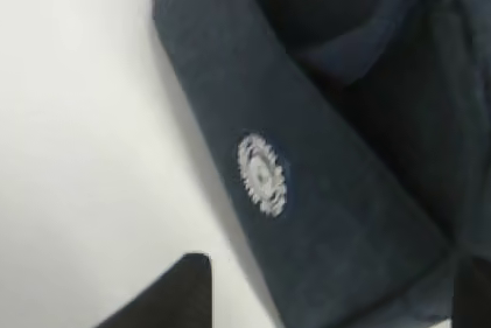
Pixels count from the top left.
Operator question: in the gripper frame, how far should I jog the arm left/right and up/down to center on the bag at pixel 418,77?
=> right: 0.022 meters, up: 0.033 meters
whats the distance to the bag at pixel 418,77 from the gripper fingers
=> 0.063 meters
